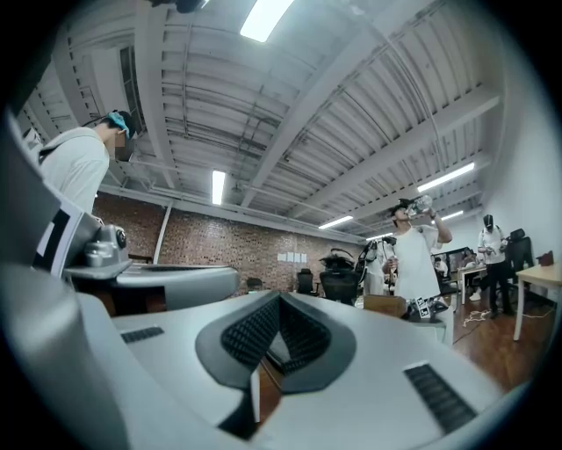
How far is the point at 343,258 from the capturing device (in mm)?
1421

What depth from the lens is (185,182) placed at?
2.943 m

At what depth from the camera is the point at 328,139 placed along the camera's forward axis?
1.859 metres

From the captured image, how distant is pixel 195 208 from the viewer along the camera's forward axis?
327.5cm

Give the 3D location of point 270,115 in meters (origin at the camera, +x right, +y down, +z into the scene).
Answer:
(-0.149, -1.479, 1.528)

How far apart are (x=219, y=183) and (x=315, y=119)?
1.818 m

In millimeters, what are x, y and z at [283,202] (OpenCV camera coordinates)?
(71, -606, 3952)

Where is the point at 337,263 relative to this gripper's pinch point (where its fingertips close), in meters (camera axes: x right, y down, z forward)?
(0.712, 0.452, 1.421)

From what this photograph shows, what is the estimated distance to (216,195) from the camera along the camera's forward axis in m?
2.483

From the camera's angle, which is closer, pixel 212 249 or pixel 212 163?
pixel 212 163

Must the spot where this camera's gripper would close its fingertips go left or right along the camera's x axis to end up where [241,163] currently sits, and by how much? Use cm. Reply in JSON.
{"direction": "left", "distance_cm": 76.9}

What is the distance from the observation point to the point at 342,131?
1689 mm

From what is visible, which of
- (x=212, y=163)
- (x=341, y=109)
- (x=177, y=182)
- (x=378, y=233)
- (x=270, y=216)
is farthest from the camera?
(x=378, y=233)

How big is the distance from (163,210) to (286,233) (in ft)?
12.553

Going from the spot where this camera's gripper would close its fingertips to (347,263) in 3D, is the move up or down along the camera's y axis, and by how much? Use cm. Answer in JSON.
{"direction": "down", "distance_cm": 43.6}

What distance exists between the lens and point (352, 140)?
180.5 centimetres

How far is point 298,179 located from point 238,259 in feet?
8.736

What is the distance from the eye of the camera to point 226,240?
11.621ft

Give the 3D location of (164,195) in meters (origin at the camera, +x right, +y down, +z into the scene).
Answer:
(-3.128, -0.729, 2.842)

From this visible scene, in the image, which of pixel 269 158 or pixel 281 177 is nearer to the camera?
pixel 269 158

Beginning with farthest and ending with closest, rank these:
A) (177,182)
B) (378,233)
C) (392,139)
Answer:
(378,233)
(177,182)
(392,139)

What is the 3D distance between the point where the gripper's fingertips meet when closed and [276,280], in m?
4.184

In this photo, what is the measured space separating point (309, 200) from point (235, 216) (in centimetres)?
216.4

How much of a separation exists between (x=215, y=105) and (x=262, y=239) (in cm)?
346.3

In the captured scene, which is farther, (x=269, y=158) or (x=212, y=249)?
(x=212, y=249)

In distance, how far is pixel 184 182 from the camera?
2945mm

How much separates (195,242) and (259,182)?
92.90 inches
